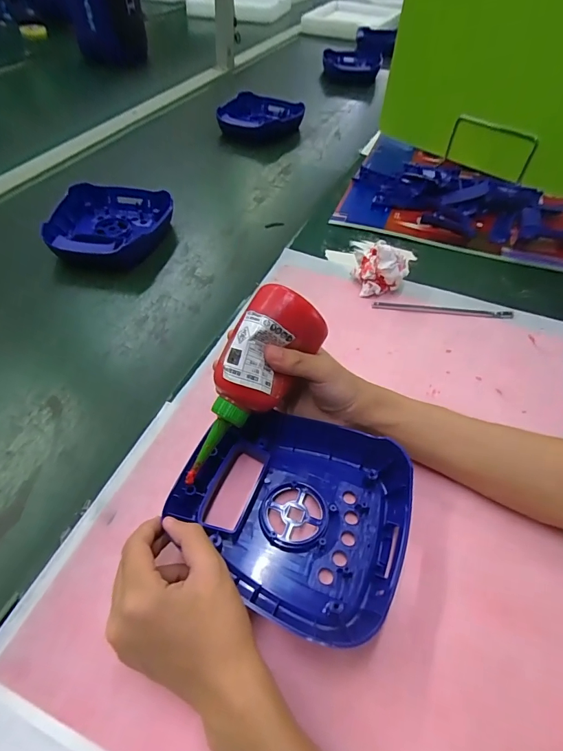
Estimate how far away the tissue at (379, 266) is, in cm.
51.3
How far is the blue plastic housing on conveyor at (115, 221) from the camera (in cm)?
58.1
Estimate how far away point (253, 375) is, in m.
0.288
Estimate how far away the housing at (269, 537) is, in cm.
32.2
